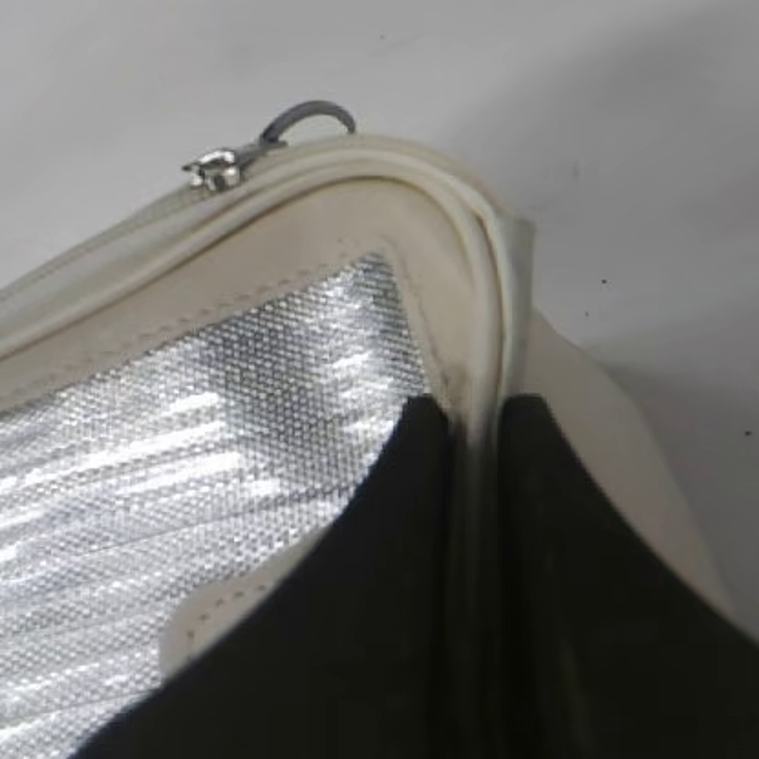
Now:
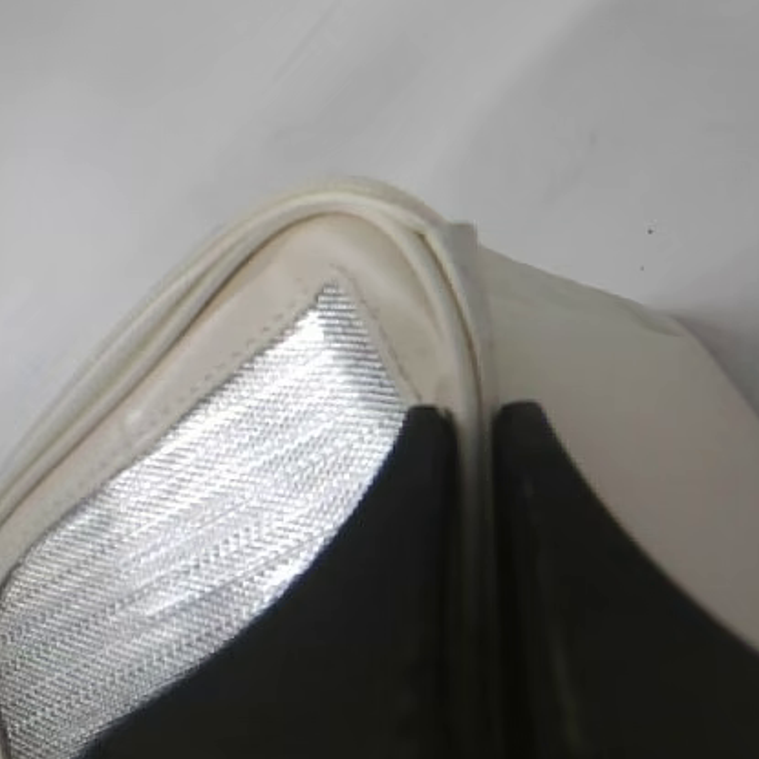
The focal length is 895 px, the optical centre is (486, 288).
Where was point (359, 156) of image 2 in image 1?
[360, 98]
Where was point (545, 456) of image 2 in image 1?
on the gripper
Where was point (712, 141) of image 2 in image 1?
[736, 228]
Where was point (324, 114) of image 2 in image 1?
[335, 40]
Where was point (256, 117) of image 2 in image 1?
[256, 13]
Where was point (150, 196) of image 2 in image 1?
[102, 47]
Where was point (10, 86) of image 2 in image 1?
out of view
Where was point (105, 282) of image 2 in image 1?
[15, 119]
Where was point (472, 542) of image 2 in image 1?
on the gripper
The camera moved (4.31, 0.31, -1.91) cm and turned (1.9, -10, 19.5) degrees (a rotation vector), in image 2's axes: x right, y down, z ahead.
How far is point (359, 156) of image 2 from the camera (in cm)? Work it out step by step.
Match in image 1: (360, 98)
Lens distortion: small
With the camera's turn undone = (360, 98) rotated by (-1.9, 10, -19.5) degrees = (464, 157)
Disparity in x = 464 − 359 = 105 px
Pixels from centre = 464 − 486 = -22 px
Depth = (focal length × move right − pixels from centre × move ahead) / disparity = (895 × 4.31 − (-22) × (-1.91)) / 105 = (3857.45 − 42.02) / 105 = 3815.43 / 105 = 36.3 cm
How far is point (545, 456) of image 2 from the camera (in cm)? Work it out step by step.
Match in image 1: it moves with the camera, so can't triangulate
Estimated depth ≈ 10.0 cm
